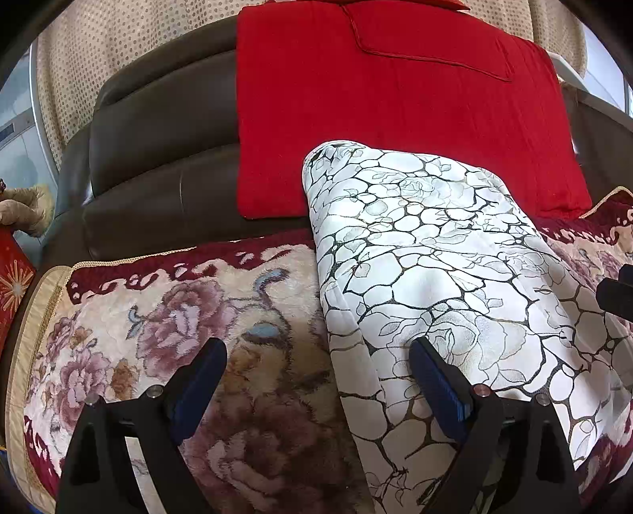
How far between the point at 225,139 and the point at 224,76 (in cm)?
14.4

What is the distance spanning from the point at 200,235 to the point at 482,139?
21.63 inches

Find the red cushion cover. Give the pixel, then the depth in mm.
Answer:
(381, 118), 363 mm

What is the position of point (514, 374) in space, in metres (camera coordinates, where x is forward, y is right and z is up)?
(0.083, 0.101, -0.058)

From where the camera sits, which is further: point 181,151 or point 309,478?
point 181,151

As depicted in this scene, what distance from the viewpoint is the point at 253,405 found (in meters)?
0.157

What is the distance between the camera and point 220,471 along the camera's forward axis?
0.116 metres

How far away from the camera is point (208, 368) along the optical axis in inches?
3.50

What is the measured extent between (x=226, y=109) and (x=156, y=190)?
0.657 ft

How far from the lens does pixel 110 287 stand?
314mm

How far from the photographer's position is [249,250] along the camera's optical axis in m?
0.325

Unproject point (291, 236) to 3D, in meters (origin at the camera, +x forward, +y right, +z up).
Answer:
(0.339, -0.034, 0.029)

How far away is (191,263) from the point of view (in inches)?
12.74

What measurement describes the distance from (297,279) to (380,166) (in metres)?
0.144

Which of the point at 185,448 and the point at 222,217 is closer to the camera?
the point at 185,448

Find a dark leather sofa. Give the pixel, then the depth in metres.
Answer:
[157,130], 0.389 metres

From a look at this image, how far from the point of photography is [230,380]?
17.6 centimetres

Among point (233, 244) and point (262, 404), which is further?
point (233, 244)

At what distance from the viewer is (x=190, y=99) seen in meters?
0.372
